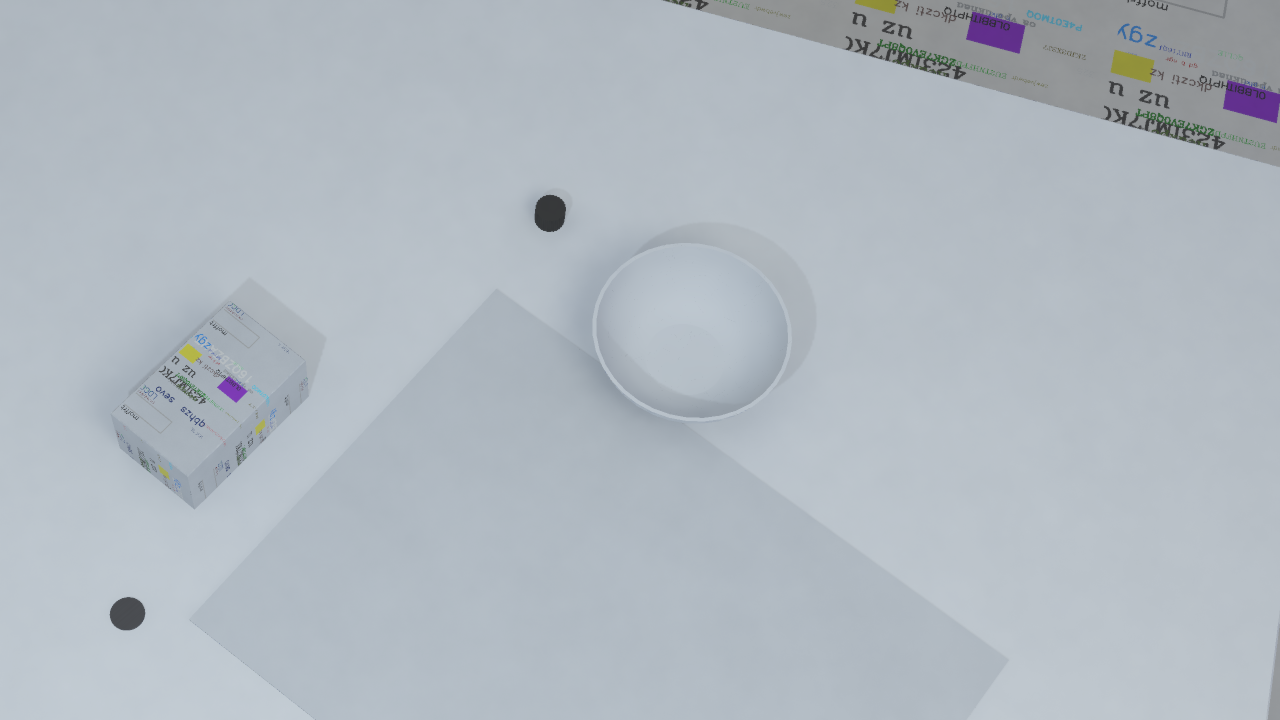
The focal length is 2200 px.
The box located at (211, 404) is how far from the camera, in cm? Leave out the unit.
163
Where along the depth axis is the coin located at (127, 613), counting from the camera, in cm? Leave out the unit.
162
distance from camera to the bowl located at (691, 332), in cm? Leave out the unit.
176
